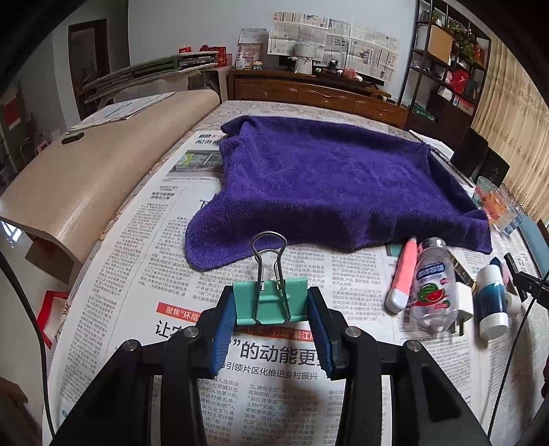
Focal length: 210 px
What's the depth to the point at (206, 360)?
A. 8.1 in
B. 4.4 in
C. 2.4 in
C.
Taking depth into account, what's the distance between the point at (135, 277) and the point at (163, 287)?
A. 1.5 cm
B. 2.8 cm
B.
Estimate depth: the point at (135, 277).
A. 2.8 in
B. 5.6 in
B.
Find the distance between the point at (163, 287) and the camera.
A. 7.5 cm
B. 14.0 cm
B.
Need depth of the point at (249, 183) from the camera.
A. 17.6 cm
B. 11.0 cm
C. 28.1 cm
A.
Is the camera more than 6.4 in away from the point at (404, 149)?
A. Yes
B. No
A.
